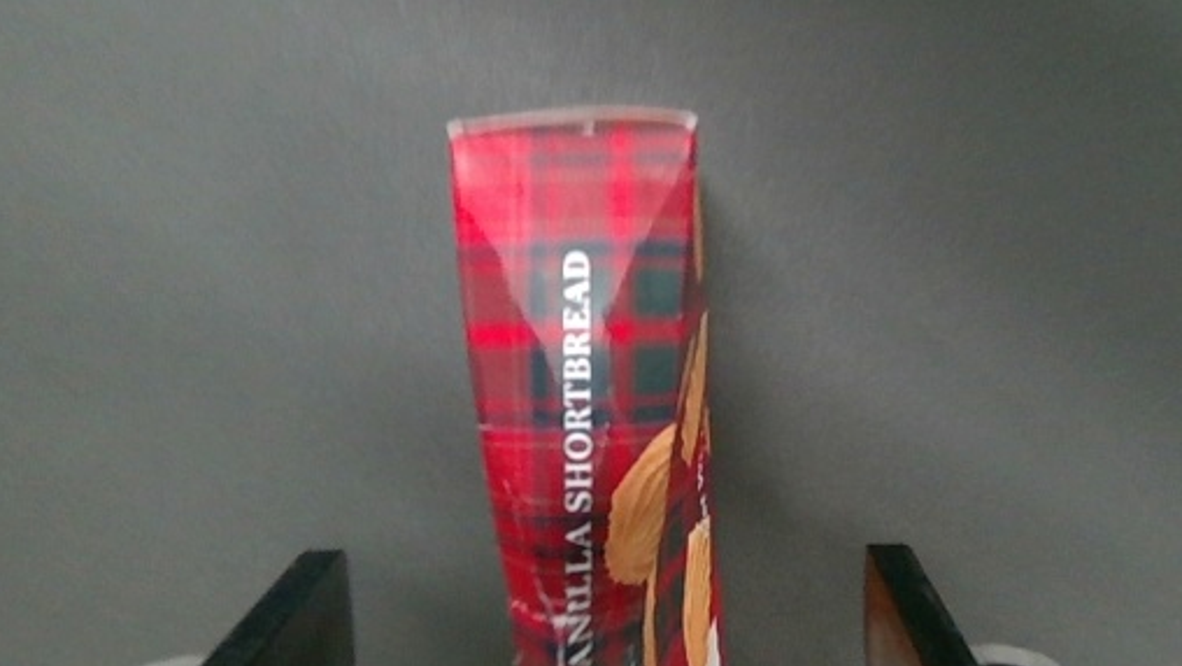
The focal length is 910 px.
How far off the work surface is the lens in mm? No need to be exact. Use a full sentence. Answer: The lens's height over the work surface is 246 millimeters.
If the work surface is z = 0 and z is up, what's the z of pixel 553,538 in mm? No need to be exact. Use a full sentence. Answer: Measured up from the work surface, pixel 553,538 is at 102 millimeters.
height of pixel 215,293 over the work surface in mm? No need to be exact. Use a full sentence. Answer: Measured up from the work surface, pixel 215,293 is at 0 millimeters.
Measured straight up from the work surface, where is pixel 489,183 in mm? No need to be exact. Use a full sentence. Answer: Measured up from the work surface, pixel 489,183 is at 98 millimeters.
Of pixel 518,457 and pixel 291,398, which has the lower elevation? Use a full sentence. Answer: Of pixel 518,457 and pixel 291,398, pixel 291,398 is lower.
